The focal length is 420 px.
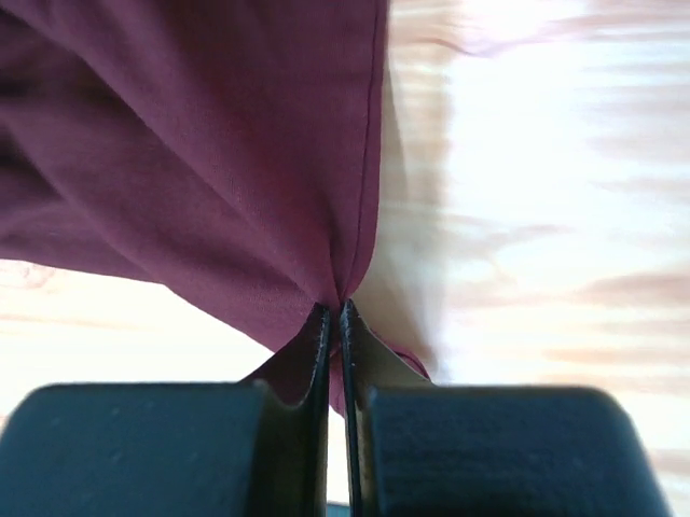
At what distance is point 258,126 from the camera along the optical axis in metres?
0.143

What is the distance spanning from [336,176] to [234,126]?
0.127 feet

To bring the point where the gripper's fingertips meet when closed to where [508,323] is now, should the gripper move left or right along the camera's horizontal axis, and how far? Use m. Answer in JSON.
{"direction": "right", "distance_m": 0.072}

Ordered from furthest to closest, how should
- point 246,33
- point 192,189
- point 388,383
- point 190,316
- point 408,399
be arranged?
1. point 190,316
2. point 192,189
3. point 246,33
4. point 388,383
5. point 408,399

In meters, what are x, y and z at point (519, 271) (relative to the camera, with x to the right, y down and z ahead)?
(0.070, 0.006, 0.164)

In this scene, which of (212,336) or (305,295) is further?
(212,336)

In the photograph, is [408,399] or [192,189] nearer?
[408,399]

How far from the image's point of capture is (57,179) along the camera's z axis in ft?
0.555

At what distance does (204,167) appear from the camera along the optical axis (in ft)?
0.484

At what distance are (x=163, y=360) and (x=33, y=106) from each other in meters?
0.133

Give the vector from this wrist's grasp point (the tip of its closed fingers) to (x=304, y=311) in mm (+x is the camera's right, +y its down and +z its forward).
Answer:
(-13, 2, 19)

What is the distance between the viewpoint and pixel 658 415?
0.601 feet

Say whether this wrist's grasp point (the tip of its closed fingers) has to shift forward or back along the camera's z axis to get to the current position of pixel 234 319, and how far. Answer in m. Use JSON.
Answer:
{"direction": "forward", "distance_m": 0.031}

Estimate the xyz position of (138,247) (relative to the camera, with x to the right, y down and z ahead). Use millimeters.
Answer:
(-84, -4, 173)

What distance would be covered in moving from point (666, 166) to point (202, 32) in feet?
0.521

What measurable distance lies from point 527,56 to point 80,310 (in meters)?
0.232

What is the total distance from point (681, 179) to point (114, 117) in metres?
0.203

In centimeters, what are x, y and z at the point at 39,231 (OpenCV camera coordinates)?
(-13.5, -1.1, 18.5)

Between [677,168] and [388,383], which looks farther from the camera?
[677,168]

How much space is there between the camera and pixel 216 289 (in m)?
0.171

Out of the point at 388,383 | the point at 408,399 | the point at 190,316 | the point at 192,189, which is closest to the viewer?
the point at 408,399

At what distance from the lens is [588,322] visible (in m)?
0.168

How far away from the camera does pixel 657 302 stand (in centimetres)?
15.9

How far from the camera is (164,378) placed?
0.229 meters

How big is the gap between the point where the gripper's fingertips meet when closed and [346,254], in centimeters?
2.3

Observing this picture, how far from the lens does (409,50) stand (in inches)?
5.30

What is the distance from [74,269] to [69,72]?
8.9 centimetres
